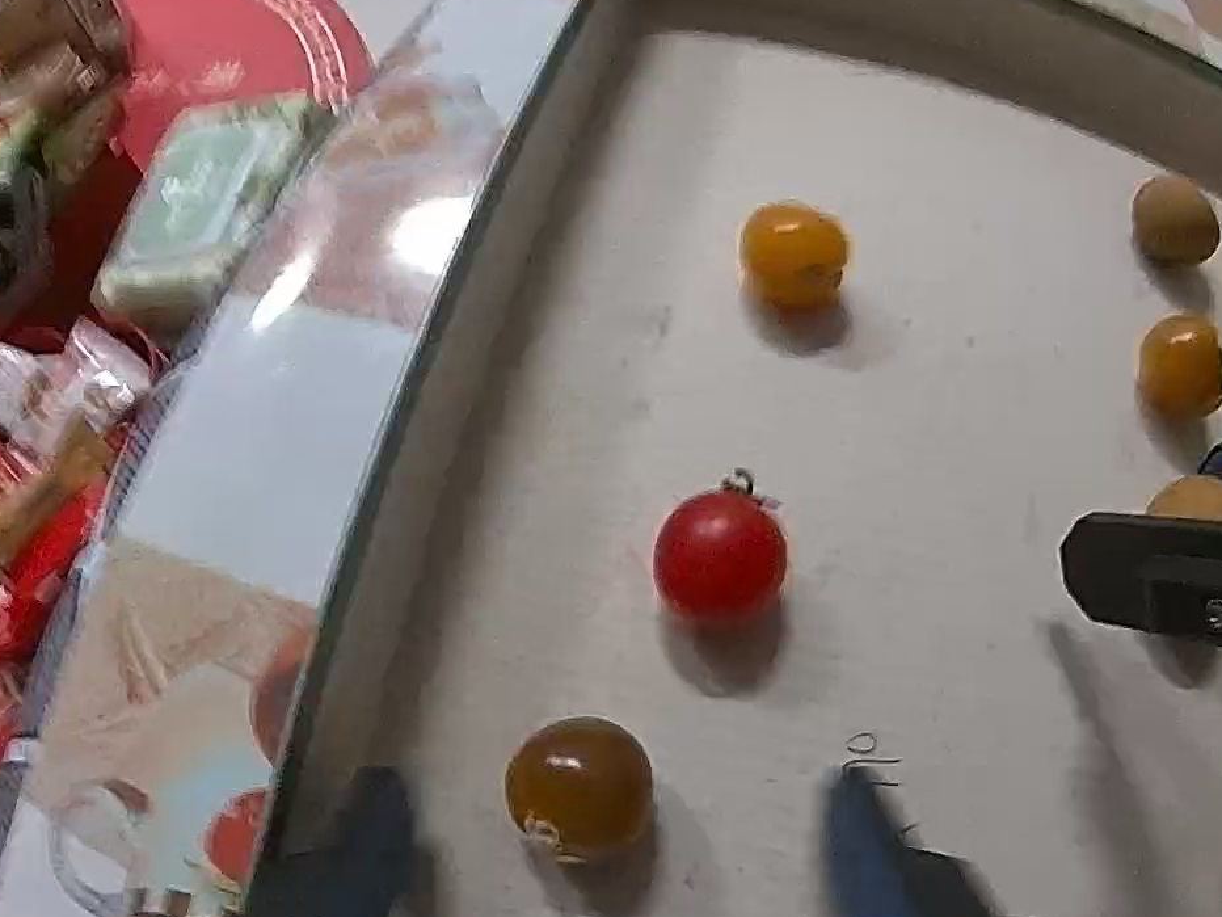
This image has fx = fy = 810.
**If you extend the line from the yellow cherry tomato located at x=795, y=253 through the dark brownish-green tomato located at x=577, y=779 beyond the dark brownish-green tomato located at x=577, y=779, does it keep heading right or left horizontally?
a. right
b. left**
b

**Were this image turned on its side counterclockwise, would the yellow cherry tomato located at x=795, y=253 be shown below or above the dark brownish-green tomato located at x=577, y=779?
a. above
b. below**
a

